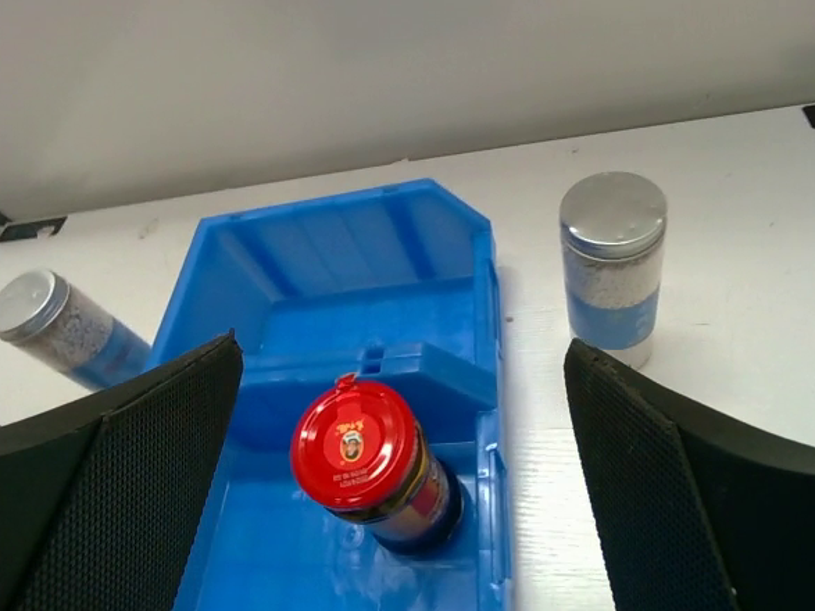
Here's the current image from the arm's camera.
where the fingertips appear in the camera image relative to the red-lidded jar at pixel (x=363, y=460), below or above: above
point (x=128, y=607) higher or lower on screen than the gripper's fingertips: lower
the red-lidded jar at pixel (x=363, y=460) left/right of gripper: left
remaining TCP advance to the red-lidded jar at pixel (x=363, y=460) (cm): 2
